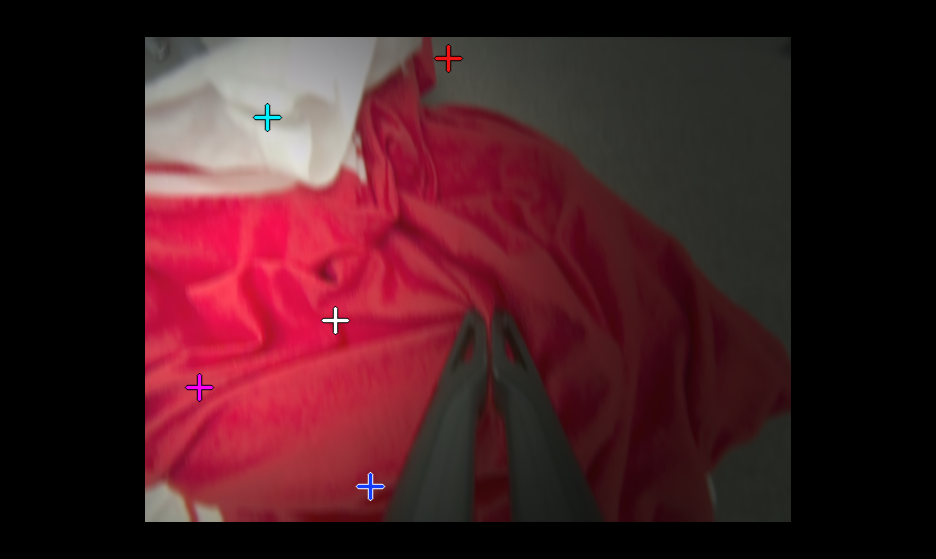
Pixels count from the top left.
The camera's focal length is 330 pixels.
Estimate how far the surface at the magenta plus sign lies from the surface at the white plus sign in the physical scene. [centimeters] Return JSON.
{"value_cm": 4.6}
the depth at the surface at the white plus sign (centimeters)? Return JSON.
{"value_cm": 11.6}
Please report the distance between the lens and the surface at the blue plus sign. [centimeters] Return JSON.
{"value_cm": 9.7}
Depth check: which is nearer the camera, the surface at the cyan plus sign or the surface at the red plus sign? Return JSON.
{"value": "surface at the cyan plus sign"}
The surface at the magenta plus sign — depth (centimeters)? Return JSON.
{"value_cm": 10.7}
